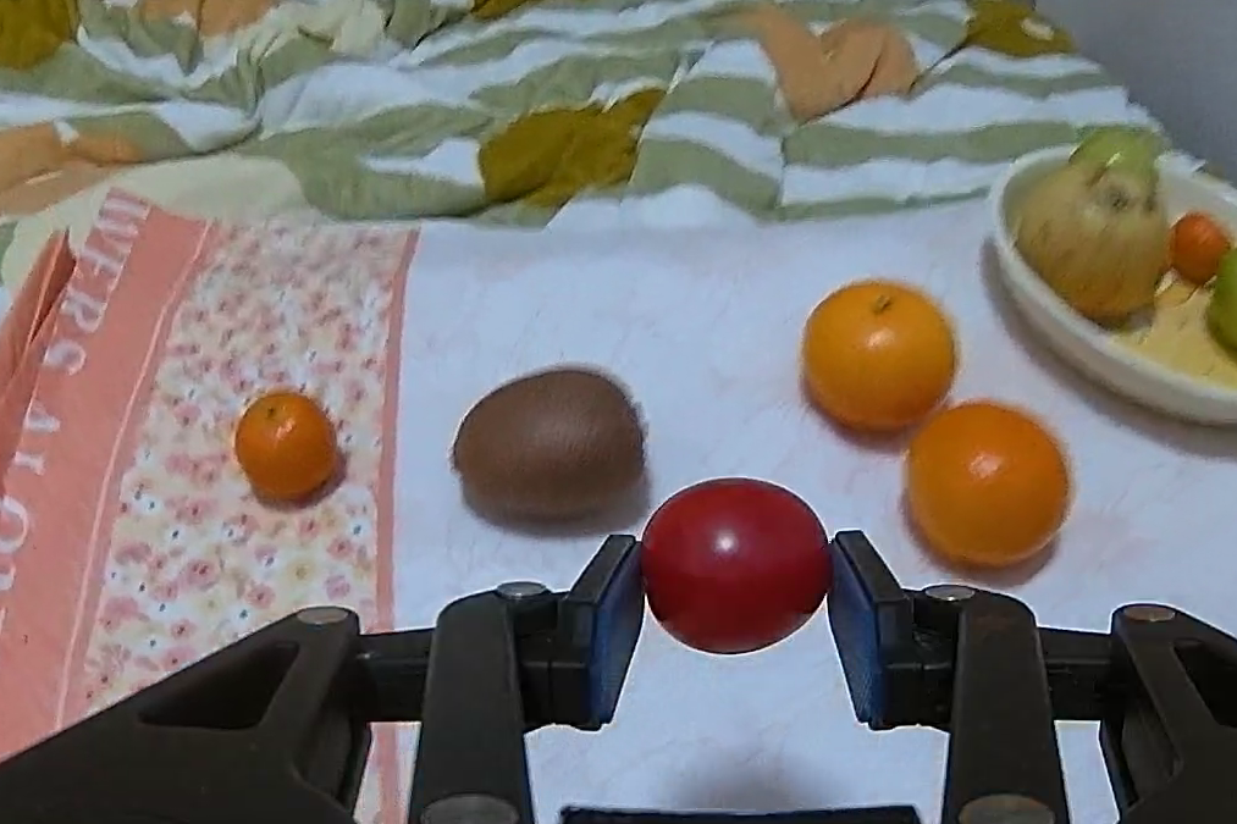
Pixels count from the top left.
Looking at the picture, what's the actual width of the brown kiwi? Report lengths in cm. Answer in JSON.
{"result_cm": 6.2}
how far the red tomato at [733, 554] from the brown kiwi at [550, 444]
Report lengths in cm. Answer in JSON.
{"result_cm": 15.2}
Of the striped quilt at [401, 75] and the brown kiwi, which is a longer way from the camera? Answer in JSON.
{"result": "striped quilt"}
